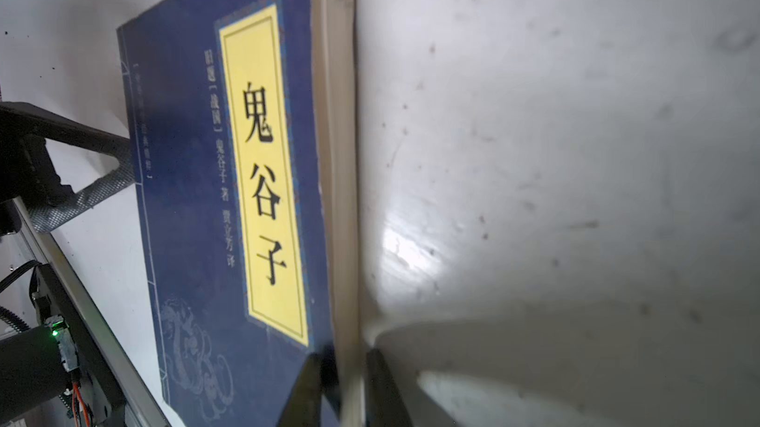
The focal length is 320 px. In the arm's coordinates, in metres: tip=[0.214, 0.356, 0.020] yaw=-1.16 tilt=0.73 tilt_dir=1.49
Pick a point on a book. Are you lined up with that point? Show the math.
Book: pixel (239, 72)
Going straight down, the gripper lands at: (341, 366)
Offset right in the image ≈ -0.036 m
Offset up in the image ≈ 0.083 m
Image right, in the arm's axes = (cos(yaw), sin(yaw)) = (cos(-1.16), sin(-1.16)) = (0.399, -0.917)
Image up, in the arm's axes = (-sin(yaw), cos(yaw)) = (0.917, 0.399)
Move = offset right × image right + offset up × image up = -0.036 × (0.399, -0.917) + 0.083 × (0.917, 0.399) = (0.062, 0.066) m
Target = tip + move = (0.214, 0.356) + (0.062, 0.066) = (0.276, 0.422) m
Length of the move = √(0.062² + 0.066²) = 0.091 m
Lined up (within 0.02 m)? 0.091 ≥ 0.02, so no
